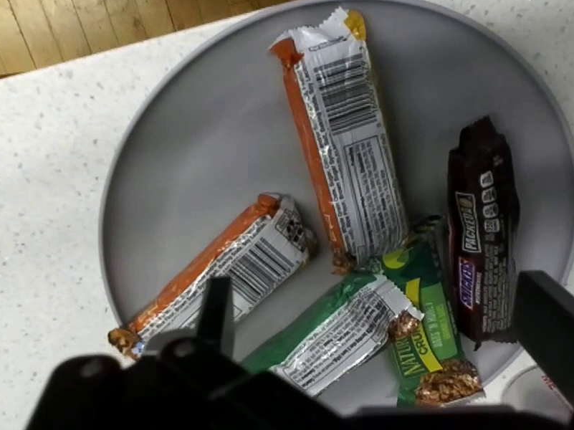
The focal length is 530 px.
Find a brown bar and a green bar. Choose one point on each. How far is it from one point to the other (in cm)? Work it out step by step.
Brown bar: at (481, 235), depth ≈ 27.2 cm
Green bar: at (329, 335), depth ≈ 28.2 cm
Difference in the image plane ≈ 9.4 cm
Depth difference = 28.2 − 27.2 = 1.0 cm
Straight-line distance = √(difference in the image plane² + depth difference²) = √(9.4² + 1.0²) = 9.5 cm
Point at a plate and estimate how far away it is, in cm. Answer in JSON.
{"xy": [214, 155], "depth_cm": 27.3}
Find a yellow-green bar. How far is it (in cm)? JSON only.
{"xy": [442, 327], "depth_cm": 29.3}
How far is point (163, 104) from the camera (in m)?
0.253
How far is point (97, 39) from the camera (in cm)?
104.4
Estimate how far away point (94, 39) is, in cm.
104.4
